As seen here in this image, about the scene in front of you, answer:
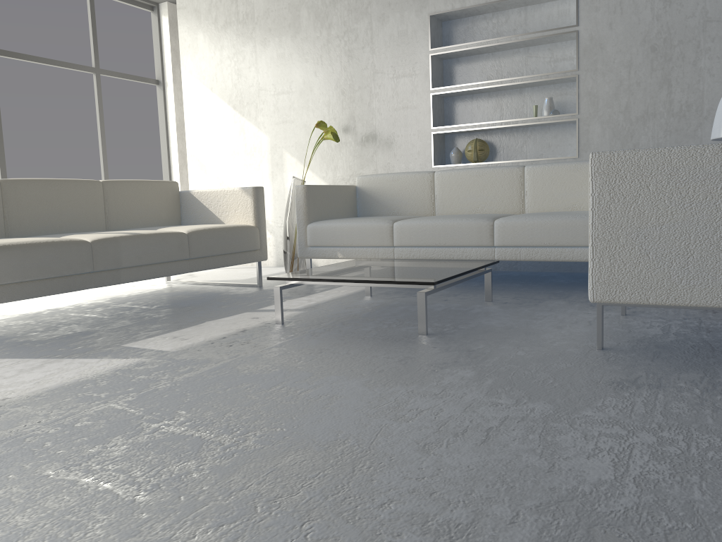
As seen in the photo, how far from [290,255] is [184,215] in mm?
734

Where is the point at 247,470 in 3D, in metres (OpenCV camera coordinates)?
(-0.21, 0.36, 1.14)

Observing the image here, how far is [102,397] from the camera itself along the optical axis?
1.62 meters

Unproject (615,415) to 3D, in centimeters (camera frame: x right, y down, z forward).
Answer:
(55, 31, 135)

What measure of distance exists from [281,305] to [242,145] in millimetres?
2734

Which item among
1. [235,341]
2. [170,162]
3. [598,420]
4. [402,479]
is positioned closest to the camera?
[402,479]

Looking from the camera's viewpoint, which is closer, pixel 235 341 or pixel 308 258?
pixel 235 341

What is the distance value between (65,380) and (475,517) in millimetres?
1344

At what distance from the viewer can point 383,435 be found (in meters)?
1.28

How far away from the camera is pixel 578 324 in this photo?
2284mm

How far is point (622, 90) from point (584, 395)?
2643 mm

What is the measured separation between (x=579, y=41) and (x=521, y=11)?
0.53m

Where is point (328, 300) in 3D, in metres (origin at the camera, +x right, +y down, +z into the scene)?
(-0.16, 0.14, 3.10)

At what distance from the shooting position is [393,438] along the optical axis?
126 centimetres

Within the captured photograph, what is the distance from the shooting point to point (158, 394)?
1626 millimetres

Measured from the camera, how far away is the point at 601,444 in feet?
3.91

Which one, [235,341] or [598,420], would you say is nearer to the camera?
[598,420]

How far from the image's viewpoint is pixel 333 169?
4.55 metres

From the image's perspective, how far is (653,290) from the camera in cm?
175

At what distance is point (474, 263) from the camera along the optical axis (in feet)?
8.97

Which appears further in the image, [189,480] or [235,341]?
[235,341]

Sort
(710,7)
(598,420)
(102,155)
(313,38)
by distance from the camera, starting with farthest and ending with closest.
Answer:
(102,155), (313,38), (710,7), (598,420)

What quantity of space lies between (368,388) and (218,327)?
1085mm
